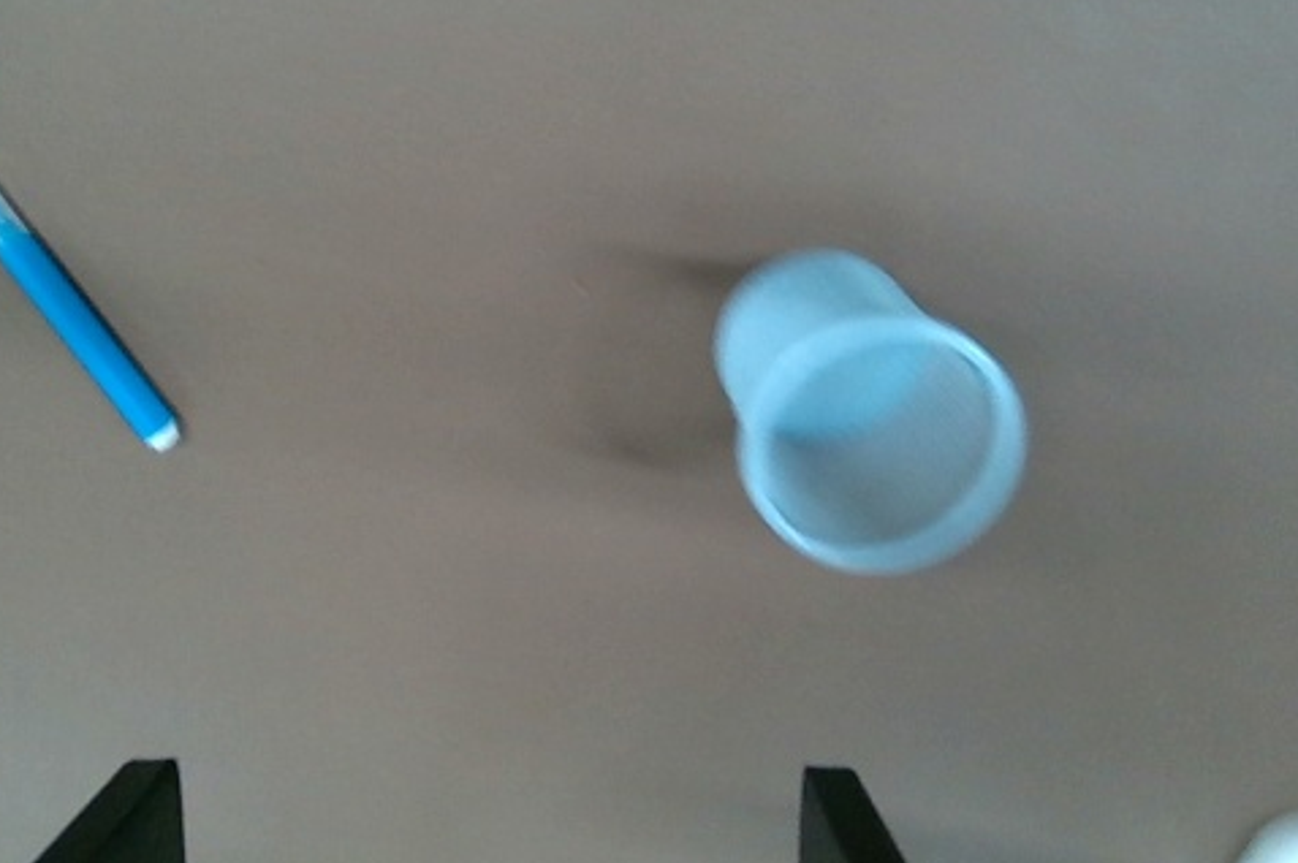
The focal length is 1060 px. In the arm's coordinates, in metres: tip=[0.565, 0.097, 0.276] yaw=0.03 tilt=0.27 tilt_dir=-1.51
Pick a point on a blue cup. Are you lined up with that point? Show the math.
Blue cup: pixel (873, 422)
Where the gripper would land: (532, 300)
Error right in the picture: about 0.139 m
Error up in the picture: about -0.052 m
Picture right, in the arm's axes = (cos(yaw), sin(yaw)) = (cos(0.03), sin(0.03)) = (1.000, 0.030)
Picture up, in the arm's axes = (-sin(yaw), cos(yaw)) = (-0.030, 1.000)
Move = error right * picture right + error up * picture up = 0.139 * (1.000, 0.030) + (-0.052) * (-0.030, 1.000) = (0.141, -0.048) m
Target = tip + move = (0.565, 0.097) + (0.141, -0.048) = (0.706, 0.049) m
Distance to move = sqrt(0.141^2 + (-0.048)^2) = 0.149 m
Lined up (within 0.02 m)? 0.149 >= 0.02, so no
